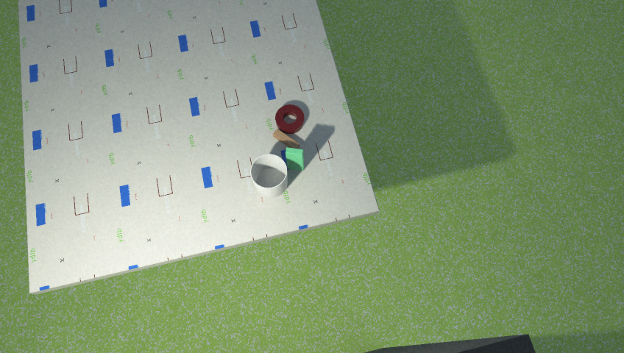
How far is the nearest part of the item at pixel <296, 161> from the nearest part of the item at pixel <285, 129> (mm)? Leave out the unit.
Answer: 76
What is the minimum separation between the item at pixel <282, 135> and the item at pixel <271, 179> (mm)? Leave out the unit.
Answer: 56
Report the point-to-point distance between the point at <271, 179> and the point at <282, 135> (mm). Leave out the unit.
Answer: 108
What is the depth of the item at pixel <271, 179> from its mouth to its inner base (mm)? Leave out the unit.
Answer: 73
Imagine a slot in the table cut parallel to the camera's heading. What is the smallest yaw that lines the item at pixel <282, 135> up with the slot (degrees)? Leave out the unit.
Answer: 53
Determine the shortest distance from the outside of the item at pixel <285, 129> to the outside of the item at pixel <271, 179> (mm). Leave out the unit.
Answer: 91
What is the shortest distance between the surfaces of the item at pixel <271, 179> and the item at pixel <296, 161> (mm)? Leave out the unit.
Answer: 11
